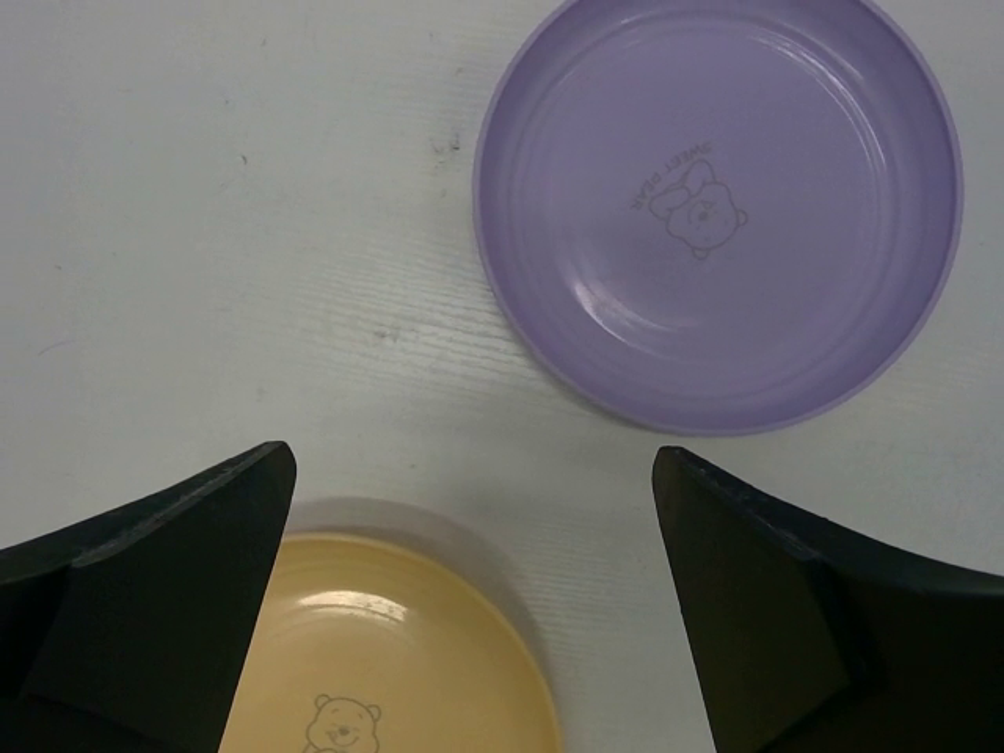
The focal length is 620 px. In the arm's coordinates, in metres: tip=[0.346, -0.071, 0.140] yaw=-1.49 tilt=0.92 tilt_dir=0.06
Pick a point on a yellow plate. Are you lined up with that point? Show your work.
Yellow plate: pixel (392, 651)
Where the gripper would land if lowered straight down: (477, 434)
Error right in the image ≈ -0.037 m
Error up in the image ≈ -0.096 m
Image right, in the arm's axes = (cos(yaw), sin(yaw)) = (cos(-1.49), sin(-1.49)) = (0.081, -0.997)
Image up, in the arm's axes = (-sin(yaw), cos(yaw)) = (0.997, 0.081)
Move = error right × image right + error up × image up = -0.037 × (0.081, -0.997) + (-0.096) × (0.997, 0.081) = (-0.099, 0.029) m
New position = tip + move = (0.346, -0.071) + (-0.099, 0.029) = (0.247, -0.042) m
Length of the move = √((-0.099)² + 0.029²) = 0.103 m
Lined up (within 0.02 m)? 0.103 ≥ 0.02, so no
